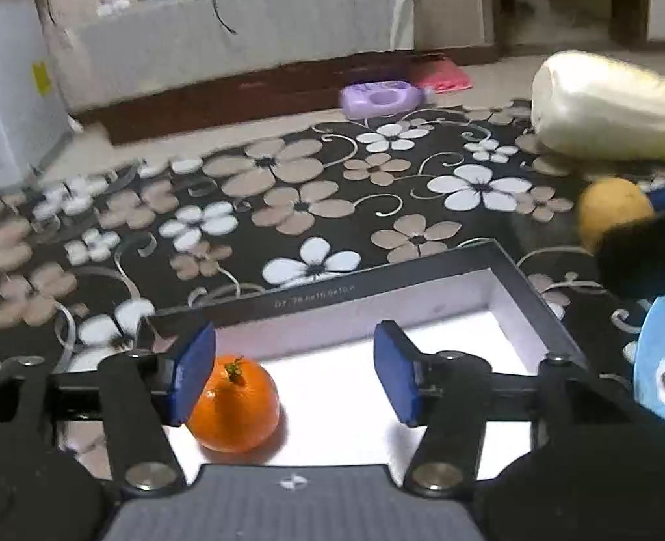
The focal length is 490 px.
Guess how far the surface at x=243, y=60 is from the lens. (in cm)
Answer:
The depth is 155.2 cm.
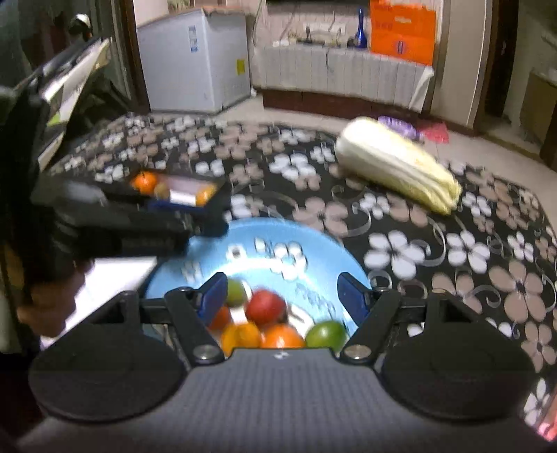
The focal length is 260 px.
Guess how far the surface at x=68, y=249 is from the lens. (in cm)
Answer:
The depth is 9.6 cm.
